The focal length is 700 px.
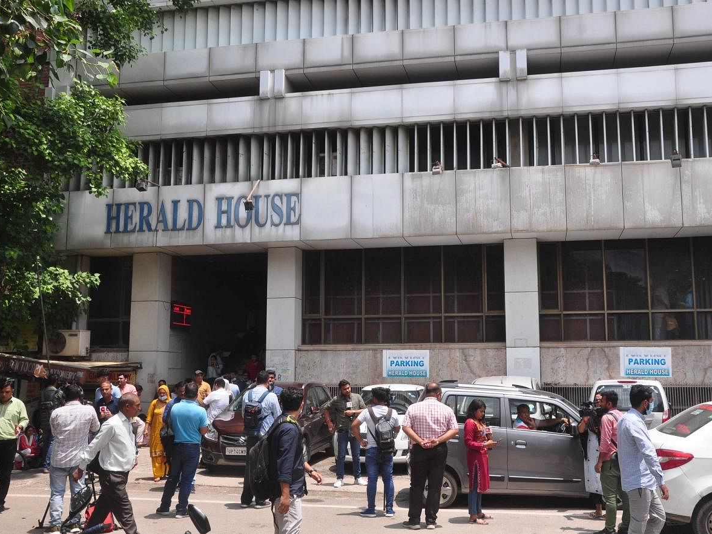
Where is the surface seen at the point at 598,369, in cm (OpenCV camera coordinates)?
(610, 257, 1772)

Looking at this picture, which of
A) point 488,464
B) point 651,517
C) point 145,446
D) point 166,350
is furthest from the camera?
point 166,350

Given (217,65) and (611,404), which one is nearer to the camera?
(611,404)

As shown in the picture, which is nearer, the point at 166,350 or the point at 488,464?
the point at 488,464

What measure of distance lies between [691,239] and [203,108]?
1392 centimetres

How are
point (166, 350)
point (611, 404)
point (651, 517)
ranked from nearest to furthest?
point (651, 517)
point (611, 404)
point (166, 350)

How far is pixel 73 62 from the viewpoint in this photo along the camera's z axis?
21500 millimetres

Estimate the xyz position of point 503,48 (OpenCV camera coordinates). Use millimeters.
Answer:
(3969, -5875, 18969)

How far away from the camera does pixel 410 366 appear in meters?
18.7

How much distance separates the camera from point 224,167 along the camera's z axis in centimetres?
2077

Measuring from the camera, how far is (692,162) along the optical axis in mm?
17156

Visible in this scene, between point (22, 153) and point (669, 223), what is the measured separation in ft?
49.5

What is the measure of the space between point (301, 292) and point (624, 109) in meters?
9.95

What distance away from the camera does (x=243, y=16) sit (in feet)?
69.4

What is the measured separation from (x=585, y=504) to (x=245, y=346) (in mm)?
18330

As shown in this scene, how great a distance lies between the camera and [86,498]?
7.86m

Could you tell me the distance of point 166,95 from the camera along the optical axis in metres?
21.6

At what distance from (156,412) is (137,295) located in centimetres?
891

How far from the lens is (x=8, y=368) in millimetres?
14648

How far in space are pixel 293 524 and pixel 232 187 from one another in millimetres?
14553

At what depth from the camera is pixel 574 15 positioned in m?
18.7

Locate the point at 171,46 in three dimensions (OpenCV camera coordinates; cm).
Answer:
(-564, -675, 2155)
